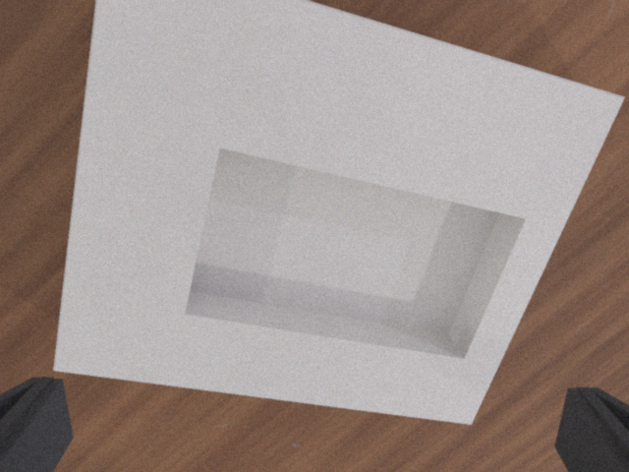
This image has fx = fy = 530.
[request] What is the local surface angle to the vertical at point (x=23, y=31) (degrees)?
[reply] 90
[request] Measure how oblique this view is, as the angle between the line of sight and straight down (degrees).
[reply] 24
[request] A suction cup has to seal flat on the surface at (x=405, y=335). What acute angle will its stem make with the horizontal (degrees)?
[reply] 0
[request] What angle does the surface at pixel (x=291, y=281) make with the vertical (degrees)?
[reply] 90
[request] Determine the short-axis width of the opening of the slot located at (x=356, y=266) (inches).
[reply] 2
